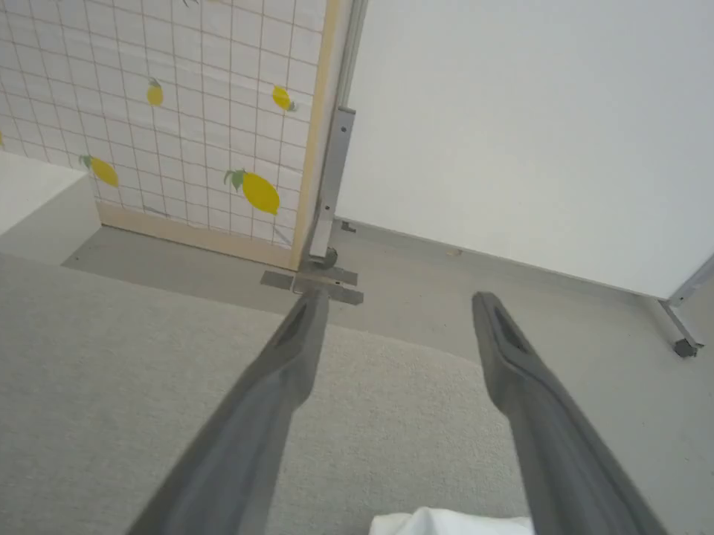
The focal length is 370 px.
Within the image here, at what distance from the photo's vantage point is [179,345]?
0.34 metres

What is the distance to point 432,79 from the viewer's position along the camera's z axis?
79.8 cm

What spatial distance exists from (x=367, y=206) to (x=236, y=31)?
51.6 centimetres

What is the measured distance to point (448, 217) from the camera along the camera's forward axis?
1014 millimetres

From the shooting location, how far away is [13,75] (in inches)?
28.32

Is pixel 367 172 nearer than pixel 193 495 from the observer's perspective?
No

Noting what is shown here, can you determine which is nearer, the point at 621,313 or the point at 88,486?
the point at 88,486

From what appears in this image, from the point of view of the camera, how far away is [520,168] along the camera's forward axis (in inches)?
35.37

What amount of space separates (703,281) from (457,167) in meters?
0.84

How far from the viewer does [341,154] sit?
0.92 m

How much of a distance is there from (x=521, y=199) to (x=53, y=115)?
1.08m

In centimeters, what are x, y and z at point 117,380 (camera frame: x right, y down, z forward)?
(-18.5, 8.8, 29.6)

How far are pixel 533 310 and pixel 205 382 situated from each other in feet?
3.16

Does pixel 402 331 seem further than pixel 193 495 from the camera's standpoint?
Yes

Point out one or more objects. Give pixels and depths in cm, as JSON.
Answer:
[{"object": "white wall", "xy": [542, 134], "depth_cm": 83.9}]

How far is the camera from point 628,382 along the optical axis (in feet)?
2.93

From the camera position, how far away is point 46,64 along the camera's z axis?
2.295 ft

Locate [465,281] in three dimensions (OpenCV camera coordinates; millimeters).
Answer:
(323, 44, 1068)
